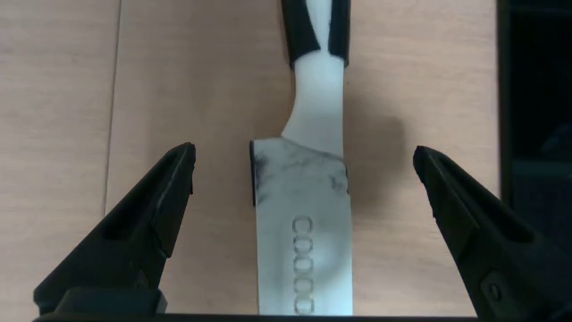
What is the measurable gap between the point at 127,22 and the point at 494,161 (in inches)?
8.72

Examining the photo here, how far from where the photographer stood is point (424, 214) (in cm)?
15.8

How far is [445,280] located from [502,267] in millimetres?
94

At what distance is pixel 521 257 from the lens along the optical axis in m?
0.071

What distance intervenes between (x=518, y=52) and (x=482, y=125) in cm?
5.0

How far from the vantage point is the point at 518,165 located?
0.163 m

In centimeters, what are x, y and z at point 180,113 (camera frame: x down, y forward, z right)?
(-2.6, 15.8, -5.6)

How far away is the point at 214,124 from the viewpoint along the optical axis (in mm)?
158

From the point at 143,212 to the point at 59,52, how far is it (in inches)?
5.16

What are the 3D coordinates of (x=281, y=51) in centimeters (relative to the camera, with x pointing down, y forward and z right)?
(-6.3, 16.6, -0.1)

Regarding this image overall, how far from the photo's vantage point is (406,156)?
0.530 ft

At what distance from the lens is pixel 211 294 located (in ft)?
0.478

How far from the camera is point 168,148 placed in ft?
0.506

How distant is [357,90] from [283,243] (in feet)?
0.305

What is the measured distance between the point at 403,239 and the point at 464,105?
0.085m

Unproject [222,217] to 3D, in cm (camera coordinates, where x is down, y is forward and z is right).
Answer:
(2.9, 15.1, -3.2)

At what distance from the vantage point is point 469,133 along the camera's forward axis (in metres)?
0.166

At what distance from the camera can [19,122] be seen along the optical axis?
0.151 meters
